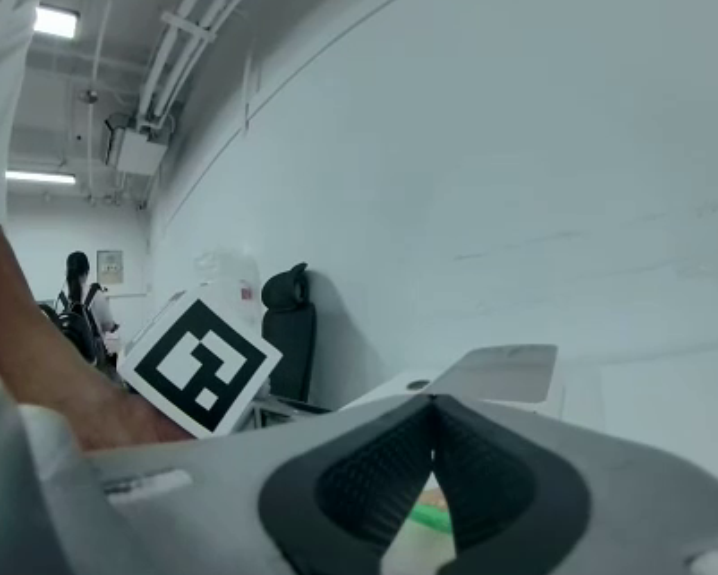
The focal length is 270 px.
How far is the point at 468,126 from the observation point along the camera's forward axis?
604mm

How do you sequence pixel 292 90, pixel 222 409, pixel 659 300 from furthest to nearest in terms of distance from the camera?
pixel 292 90, pixel 659 300, pixel 222 409

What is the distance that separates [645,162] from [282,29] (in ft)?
6.848

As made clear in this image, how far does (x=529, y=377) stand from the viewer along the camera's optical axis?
352 millimetres

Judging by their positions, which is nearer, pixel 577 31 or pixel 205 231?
pixel 577 31

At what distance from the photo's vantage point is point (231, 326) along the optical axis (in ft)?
0.522

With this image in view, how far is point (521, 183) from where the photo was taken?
529mm

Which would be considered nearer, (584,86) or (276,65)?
(584,86)

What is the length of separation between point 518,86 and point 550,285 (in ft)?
1.713

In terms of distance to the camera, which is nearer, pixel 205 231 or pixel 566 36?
pixel 566 36

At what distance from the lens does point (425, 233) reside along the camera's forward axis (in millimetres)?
734

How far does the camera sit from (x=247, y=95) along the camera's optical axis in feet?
5.006

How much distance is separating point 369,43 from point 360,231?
0.751 meters

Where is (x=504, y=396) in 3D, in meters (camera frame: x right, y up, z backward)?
(0.186, -0.154, -0.320)

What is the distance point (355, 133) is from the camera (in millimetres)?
889

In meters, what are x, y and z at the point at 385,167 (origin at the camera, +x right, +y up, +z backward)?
(0.073, 0.379, -0.808)

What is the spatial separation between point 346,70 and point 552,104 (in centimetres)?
82.3

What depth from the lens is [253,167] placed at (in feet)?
4.734

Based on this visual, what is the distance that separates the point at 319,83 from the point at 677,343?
151.5cm

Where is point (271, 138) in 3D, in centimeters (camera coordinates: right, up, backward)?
(-48.4, 74.3, -130.2)

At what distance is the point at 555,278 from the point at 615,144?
0.343m

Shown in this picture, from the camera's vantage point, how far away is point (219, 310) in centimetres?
15.9

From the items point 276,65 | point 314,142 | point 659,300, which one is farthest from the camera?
point 276,65
